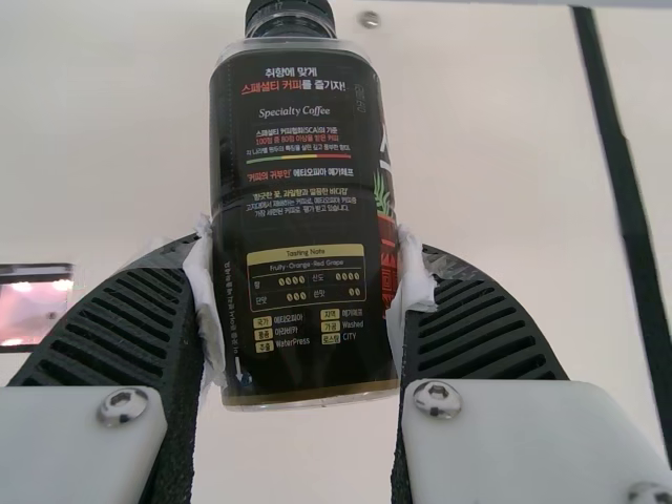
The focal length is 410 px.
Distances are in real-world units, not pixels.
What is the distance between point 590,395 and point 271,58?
4.19 inches

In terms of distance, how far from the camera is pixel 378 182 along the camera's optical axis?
0.371ft

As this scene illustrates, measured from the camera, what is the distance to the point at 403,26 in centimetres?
30.7

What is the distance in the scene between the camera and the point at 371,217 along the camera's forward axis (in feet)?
0.359

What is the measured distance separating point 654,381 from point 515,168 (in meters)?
0.163

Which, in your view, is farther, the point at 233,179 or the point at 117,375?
the point at 233,179

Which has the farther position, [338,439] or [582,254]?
[582,254]

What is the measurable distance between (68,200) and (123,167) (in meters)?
0.038

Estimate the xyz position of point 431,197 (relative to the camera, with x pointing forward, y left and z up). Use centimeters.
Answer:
(27.7, -6.3, 3.6)

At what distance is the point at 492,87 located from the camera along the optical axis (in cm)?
30.0

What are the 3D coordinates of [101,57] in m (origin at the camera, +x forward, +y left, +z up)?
(0.278, 0.160, 0.132)

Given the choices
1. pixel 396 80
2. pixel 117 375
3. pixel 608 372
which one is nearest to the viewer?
pixel 117 375

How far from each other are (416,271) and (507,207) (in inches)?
8.16

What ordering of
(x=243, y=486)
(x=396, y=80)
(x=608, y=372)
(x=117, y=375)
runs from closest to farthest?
(x=117, y=375) → (x=243, y=486) → (x=608, y=372) → (x=396, y=80)

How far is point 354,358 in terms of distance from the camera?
10.2 cm

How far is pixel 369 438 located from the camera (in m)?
0.238

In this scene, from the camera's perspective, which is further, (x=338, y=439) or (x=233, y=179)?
(x=338, y=439)

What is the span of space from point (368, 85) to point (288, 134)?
0.029 meters

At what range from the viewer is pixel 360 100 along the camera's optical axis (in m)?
0.115

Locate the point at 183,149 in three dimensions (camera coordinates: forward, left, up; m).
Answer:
(0.269, 0.100, 0.067)

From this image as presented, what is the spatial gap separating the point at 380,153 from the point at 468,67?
232 millimetres

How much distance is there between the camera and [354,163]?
0.363ft

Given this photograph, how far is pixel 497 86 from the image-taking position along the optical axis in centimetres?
30.1
